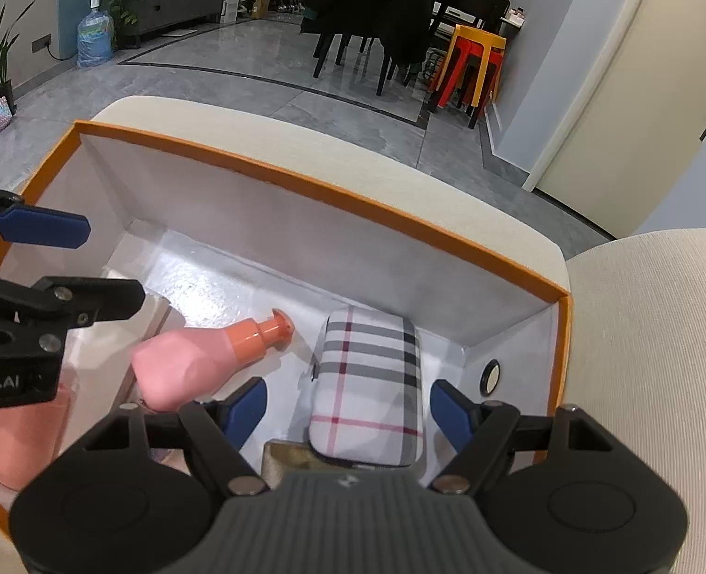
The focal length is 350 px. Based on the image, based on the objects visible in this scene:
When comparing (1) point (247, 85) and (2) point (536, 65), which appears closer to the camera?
(2) point (536, 65)

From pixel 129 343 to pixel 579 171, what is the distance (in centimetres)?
177.5

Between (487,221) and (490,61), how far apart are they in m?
1.74

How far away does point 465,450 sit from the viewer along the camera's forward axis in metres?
0.07

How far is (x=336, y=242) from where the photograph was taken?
16.8 cm

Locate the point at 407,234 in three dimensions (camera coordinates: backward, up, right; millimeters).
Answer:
(-143, 22, 23)

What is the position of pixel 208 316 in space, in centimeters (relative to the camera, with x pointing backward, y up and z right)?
(-21.8, -1.9, -9.6)

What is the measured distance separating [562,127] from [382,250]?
153.9cm

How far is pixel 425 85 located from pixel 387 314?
2.36 metres

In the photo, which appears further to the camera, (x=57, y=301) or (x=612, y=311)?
(x=612, y=311)

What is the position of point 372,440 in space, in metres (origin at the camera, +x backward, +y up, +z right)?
(-0.155, -0.073, 0.009)

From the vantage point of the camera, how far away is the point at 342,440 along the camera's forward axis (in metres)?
0.15

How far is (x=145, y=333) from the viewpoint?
0.18 metres

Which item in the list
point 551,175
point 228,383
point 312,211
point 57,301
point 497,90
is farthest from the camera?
point 497,90

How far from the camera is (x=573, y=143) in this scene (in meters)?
1.26

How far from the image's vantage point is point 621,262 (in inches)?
10.51

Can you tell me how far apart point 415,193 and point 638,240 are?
9.19 inches

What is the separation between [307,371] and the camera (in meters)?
0.22

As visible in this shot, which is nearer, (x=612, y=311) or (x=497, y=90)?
(x=612, y=311)

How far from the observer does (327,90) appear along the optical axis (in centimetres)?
163.8

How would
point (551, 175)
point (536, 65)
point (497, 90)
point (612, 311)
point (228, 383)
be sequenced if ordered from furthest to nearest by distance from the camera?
1. point (497, 90)
2. point (551, 175)
3. point (536, 65)
4. point (612, 311)
5. point (228, 383)

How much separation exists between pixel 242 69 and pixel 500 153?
1.47m

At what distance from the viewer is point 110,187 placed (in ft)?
0.63
